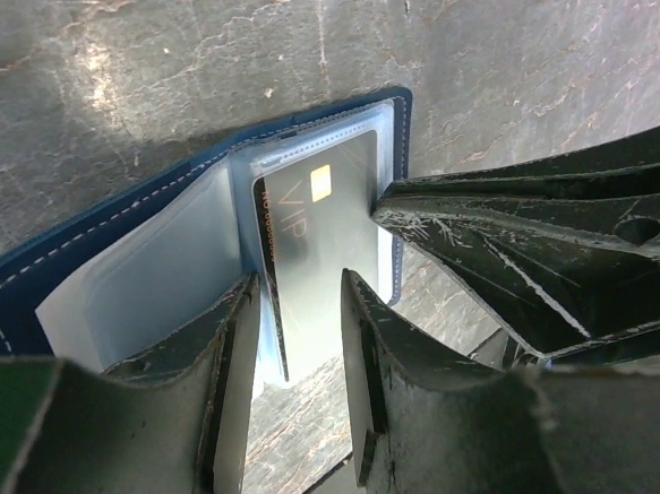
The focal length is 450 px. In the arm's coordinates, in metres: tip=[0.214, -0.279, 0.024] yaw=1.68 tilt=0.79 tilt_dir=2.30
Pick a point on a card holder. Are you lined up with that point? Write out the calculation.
Card holder: pixel (11, 301)
Spot straight below the gripper: (293, 279)
Gap right in the image ≈ -0.077 m
Gap up in the image ≈ 0.020 m (measured in the arm's xy plane; from this camera angle, the point appears below the landing spot)
Image right, in the arm's axes = (cos(yaw), sin(yaw)) = (cos(1.68), sin(1.68)) = (-0.109, 0.994)
Image up, in the arm's axes = (-sin(yaw), cos(yaw)) = (-0.994, -0.109)
Move = gap right · image right + gap up · image up = -0.077 · (-0.109, 0.994) + 0.020 · (-0.994, -0.109) = (-0.011, -0.079) m
Goal = tip + move = (0.214, -0.279) + (-0.011, -0.079) = (0.203, -0.358) m
Length of the move = √((-0.011)² + (-0.079)²) = 0.080 m
Lined up (within 0.02 m)? 0.080 ≥ 0.02, so no
